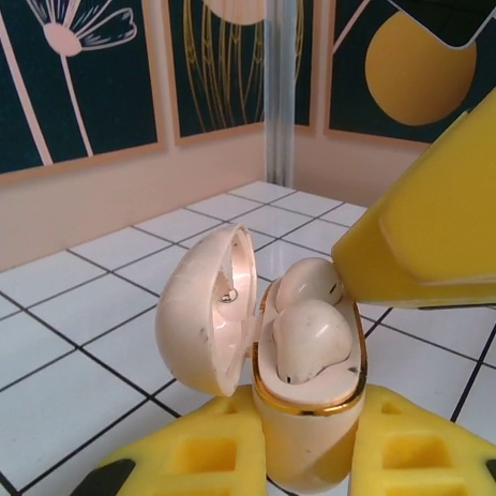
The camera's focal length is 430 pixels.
Does the seated beige earbud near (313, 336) measure narrower than 30 mm?
A) No
B) Yes
B
hey, in this photo is the pale beige charging case near (208, 326) on the left or right side of the seated beige earbud?
A) left
B) right
A
